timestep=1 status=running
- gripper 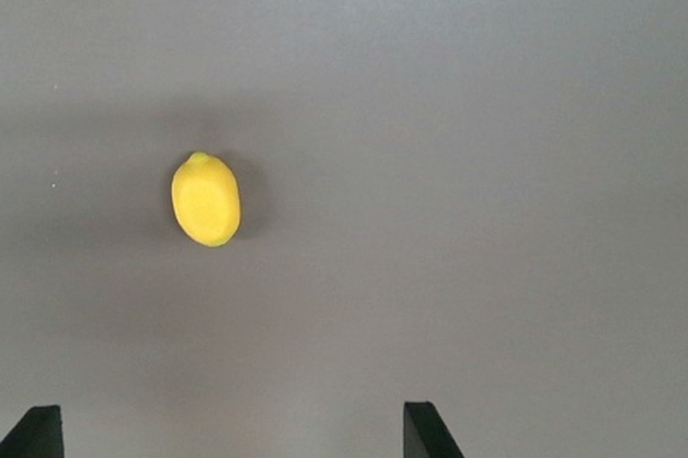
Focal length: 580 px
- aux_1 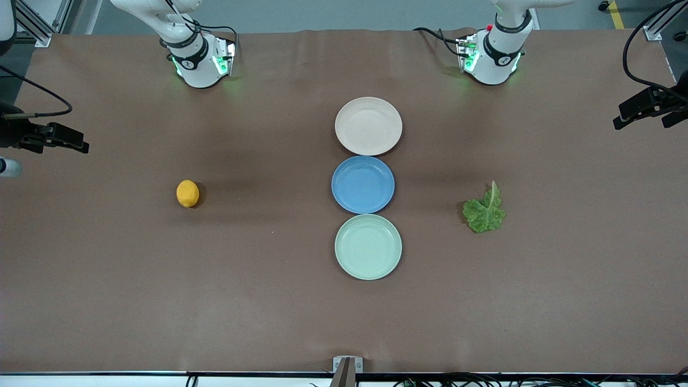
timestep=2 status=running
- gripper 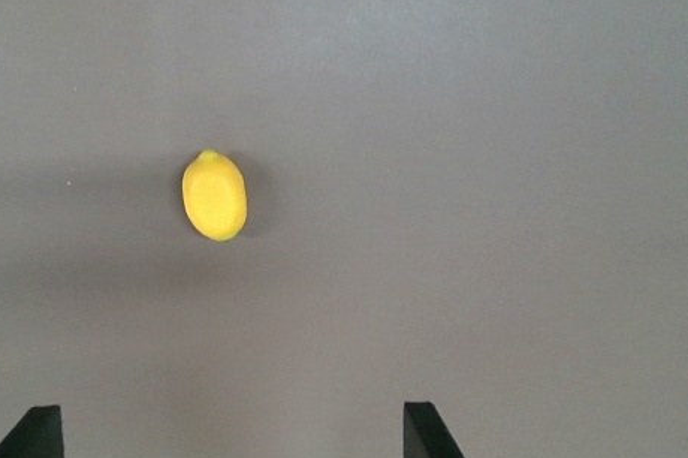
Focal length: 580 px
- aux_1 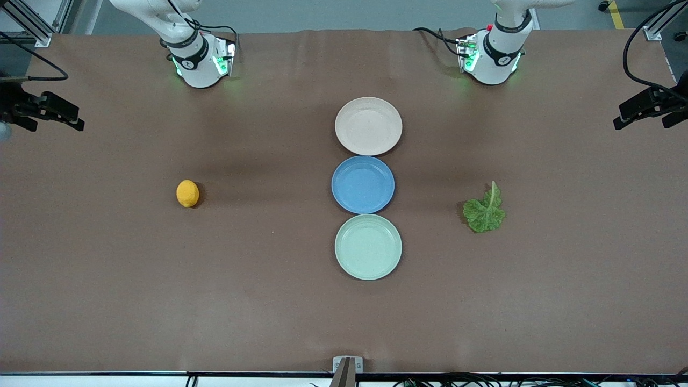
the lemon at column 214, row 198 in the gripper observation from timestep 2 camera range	551 mm
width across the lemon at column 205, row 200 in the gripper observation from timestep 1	62 mm
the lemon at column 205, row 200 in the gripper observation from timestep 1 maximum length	91 mm
